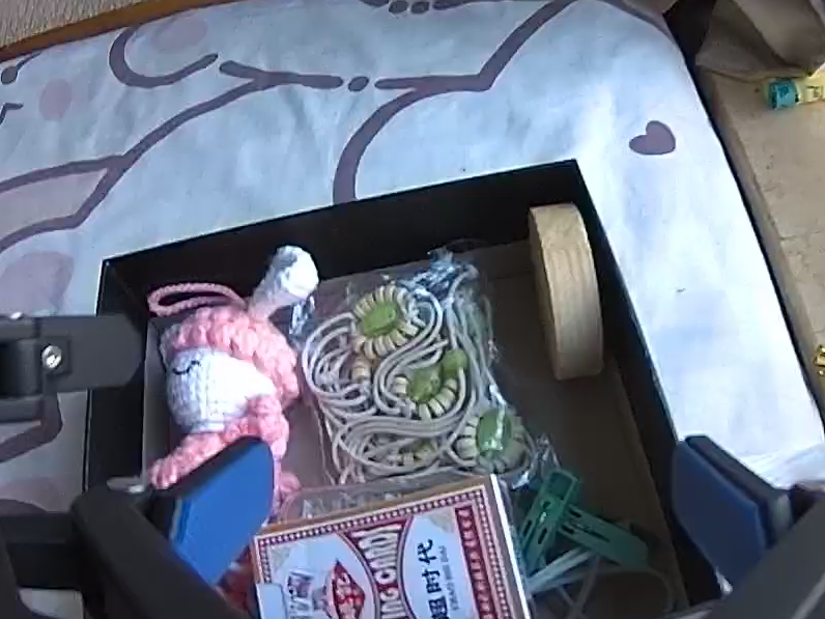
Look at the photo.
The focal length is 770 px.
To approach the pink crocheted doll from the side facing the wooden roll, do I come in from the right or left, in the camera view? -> right
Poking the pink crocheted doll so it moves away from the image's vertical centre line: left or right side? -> right
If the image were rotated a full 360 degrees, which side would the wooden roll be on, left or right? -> right
